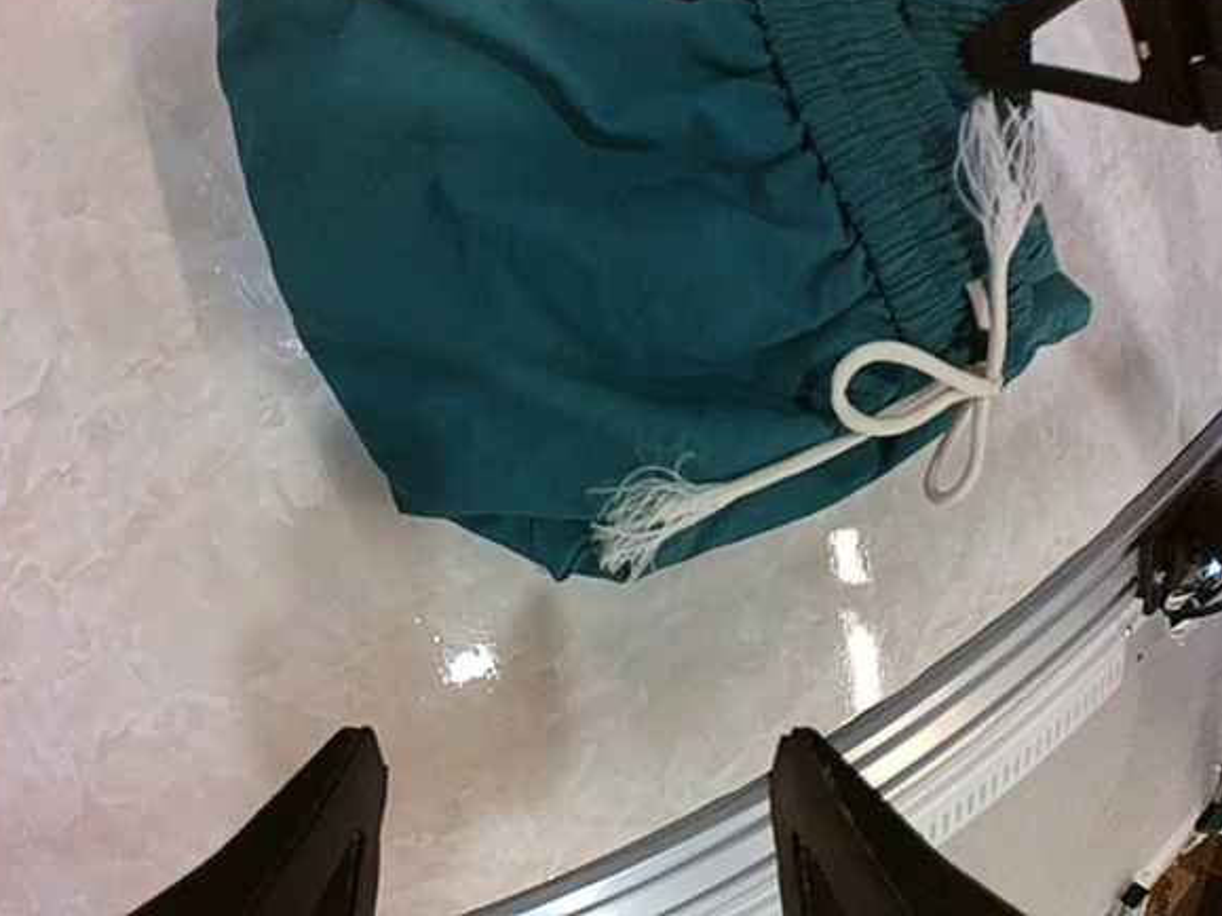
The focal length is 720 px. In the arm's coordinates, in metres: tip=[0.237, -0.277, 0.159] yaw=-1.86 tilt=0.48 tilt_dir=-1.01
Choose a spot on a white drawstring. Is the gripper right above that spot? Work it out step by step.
White drawstring: at (999, 182)
Spot straight below the gripper: (428, 520)
Gap right in the picture: about 0.156 m
Gap up in the picture: about 0.112 m
Picture right, in the arm's axes = (cos(yaw), sin(yaw)) = (cos(-1.86), sin(-1.86)) = (-0.285, -0.958)
Picture up, in the arm's axes = (-sin(yaw), cos(yaw)) = (0.958, -0.285)
Move = gap right * picture right + gap up * picture up = 0.156 * (-0.285, -0.958) + 0.112 * (0.958, -0.285) = (0.063, -0.181) m
Goal = tip + move = (0.237, -0.277) + (0.063, -0.181) = (0.300, -0.458) m
Length of the move = sqrt(0.063^2 + (-0.181)^2) = 0.192 m
Lined up (within 0.02 m)? 0.192 >= 0.02, so no
